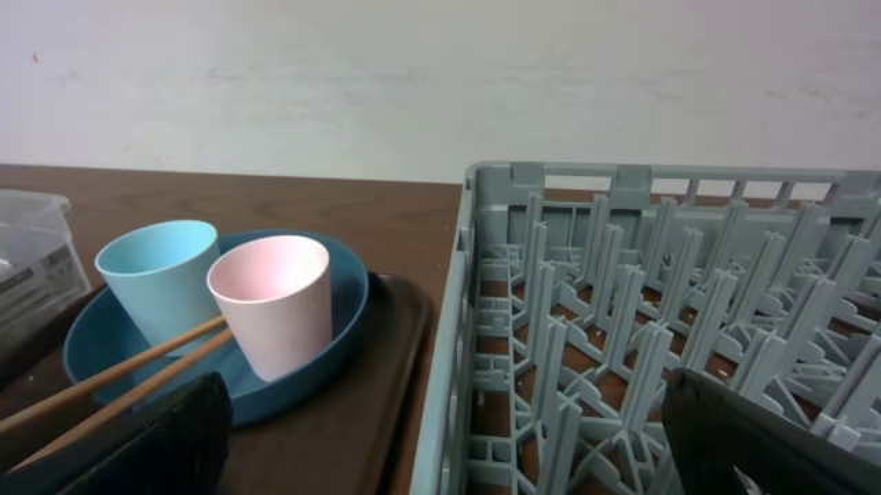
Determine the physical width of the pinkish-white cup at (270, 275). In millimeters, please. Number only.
65

